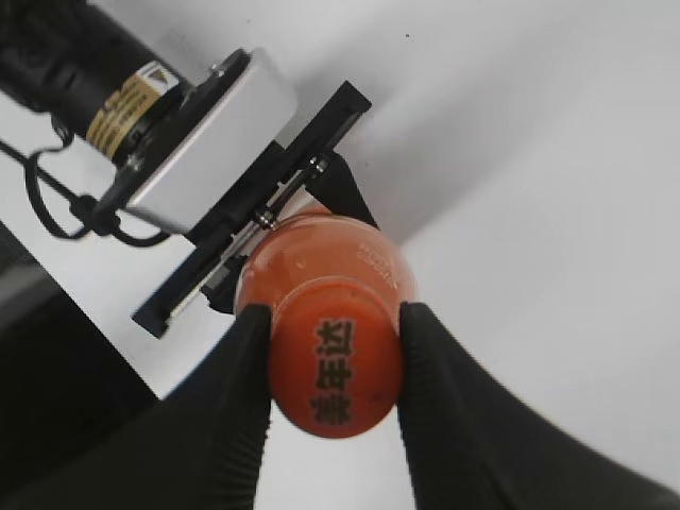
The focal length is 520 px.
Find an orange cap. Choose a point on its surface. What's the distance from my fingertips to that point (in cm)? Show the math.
Where the fingertips would meet: at (337, 344), depth ≈ 12.1 cm
Orange cap: at (336, 363), depth ≈ 10.3 cm
Forward = object depth - fingertip depth = 10.3 - 12.1 = -1.8 cm
Right of the fingertips ≈ 0.0 cm
Down from the fingertips ≈ 0.0 cm
Total distance = √(forward² + right² + down²) = √((-1.8)² + 0.0² + 0.0²) = 1.8 cm
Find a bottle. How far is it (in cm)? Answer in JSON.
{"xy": [347, 259], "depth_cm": 13.7}
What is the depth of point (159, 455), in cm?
6.6
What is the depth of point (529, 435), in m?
0.07
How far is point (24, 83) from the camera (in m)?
0.23
